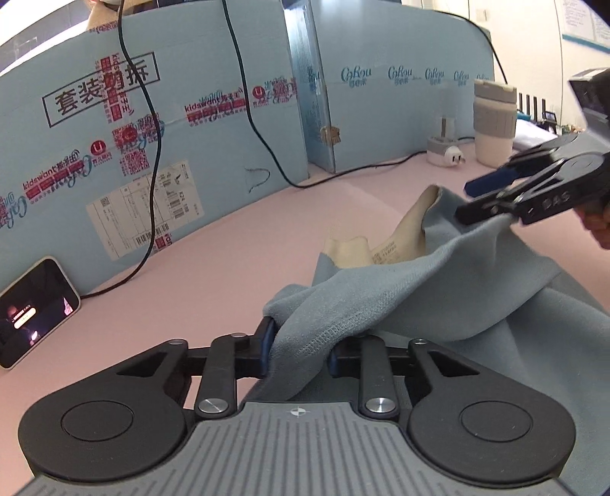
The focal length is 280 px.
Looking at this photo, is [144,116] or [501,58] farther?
[501,58]

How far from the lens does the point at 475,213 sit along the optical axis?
0.643 ft

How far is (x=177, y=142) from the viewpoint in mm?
278

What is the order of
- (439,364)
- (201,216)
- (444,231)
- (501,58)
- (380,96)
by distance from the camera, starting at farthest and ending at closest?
(501,58)
(380,96)
(201,216)
(444,231)
(439,364)

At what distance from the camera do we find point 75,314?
24.4 cm

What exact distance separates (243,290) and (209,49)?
0.265 metres

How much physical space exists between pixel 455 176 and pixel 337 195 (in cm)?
19.3

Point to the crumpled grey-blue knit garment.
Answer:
[438, 298]

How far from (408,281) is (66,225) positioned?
1.043 ft

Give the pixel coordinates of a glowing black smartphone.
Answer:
[36,305]

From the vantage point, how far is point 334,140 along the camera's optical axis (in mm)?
389

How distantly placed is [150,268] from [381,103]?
0.397 metres

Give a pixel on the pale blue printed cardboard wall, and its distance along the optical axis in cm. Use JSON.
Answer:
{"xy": [183, 114], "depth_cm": 26.7}

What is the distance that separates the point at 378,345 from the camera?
3.67 inches

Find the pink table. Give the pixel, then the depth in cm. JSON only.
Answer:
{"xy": [214, 267], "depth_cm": 27.6}

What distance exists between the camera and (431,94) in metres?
0.406

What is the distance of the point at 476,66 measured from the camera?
40.9 centimetres

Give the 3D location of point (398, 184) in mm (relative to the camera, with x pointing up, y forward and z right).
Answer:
(97, 369, 141)

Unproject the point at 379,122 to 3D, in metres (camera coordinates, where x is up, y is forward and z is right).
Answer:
(0.207, 0.400, 0.131)

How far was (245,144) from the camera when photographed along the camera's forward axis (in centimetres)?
32.9

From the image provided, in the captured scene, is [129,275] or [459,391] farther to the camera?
[129,275]
